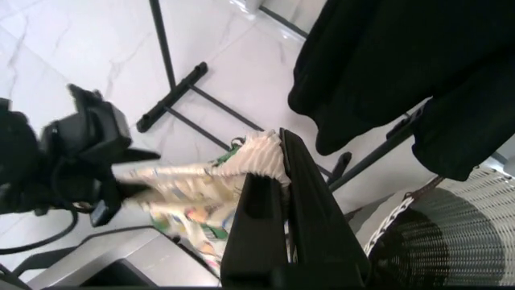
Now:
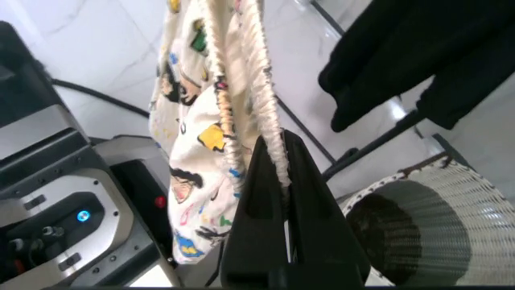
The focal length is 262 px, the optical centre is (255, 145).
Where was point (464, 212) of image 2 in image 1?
[484, 203]
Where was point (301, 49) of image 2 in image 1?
[262, 61]
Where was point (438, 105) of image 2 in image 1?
[444, 158]
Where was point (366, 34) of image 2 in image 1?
[327, 52]
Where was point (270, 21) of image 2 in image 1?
[222, 41]
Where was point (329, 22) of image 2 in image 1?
[283, 23]
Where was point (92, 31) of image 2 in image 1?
[33, 113]
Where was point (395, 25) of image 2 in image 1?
[358, 40]
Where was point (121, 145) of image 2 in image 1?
[93, 249]
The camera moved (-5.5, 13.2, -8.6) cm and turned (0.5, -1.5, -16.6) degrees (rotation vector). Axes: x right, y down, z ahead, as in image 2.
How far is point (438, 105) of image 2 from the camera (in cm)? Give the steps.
Match in image 1: (444, 158)
Lens distortion: small
Corrected for the turn = (444, 158) rotated by (-0.5, 1.5, 16.6) degrees = (443, 216)
Parallax in y = 216 - 105 = 111 px
Pixels from centre = 216 - 145 = 71 px
Depth = (focal length · move down - pixels from centre · move ahead) / parallax = (262 · 13.2 - 71 · (-8.6)) / 111 = (3458.4 - (-610.6)) / 111 = 4069 / 111 = 36.7 cm
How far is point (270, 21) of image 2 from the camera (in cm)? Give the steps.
Match in image 1: (222, 41)
Lens distortion: small
Corrected for the turn = (222, 41) rotated by (-0.5, 1.5, 16.6) degrees = (260, 40)
Parallax in y = 40 - 21 = 19 px
Pixels from centre = 40 - 145 = -105 px
Depth = (focal length · move down - pixels from centre · move ahead) / parallax = (262 · 13.2 - (-105) · (-8.6)) / 19 = (3458.4 - 903) / 19 = 2555.4 / 19 = 134.5 cm
